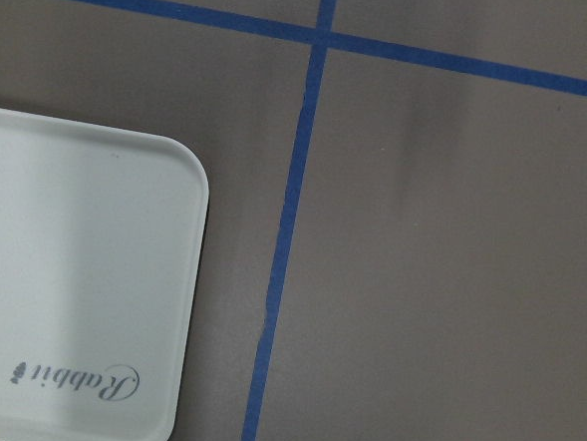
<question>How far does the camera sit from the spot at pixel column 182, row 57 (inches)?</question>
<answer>11.7 in</answer>
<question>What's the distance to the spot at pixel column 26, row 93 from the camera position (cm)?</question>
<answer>29.5 cm</answer>
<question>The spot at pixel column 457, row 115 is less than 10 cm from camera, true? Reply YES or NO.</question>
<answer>NO</answer>
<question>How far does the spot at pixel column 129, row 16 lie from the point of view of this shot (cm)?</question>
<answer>29.2 cm</answer>
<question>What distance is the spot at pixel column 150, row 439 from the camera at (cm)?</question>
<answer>32.4 cm</answer>
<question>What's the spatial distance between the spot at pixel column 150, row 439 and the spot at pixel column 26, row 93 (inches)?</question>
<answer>9.9 in</answer>
